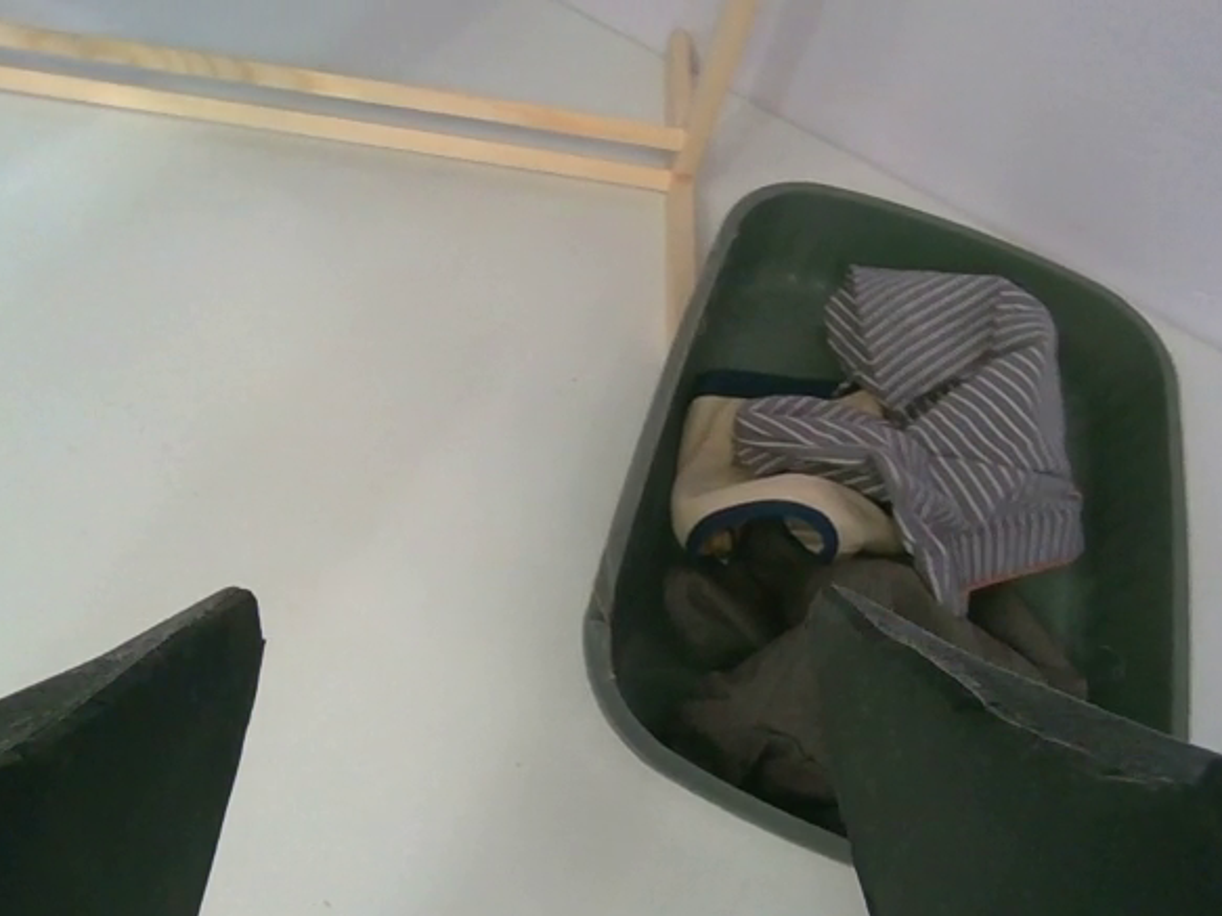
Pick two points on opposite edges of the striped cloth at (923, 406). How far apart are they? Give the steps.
Real size ≈ 15.0 cm
Edges: (829, 341), (1081, 514)
Size in the image = √((1081 - 829)² + (514 - 341)²) = 306 px
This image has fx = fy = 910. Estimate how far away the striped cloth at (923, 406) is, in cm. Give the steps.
Depth = focal length × real size / size in the image = 910 × 15.0 / 306 = 44.6 cm
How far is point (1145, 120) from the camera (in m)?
0.503
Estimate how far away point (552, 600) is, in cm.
42.4
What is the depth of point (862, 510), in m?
0.373
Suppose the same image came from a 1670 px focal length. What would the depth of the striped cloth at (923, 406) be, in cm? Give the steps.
Depth = focal length × real size / size in the image = 1670 × 15.0 / 306 = 81.9 cm
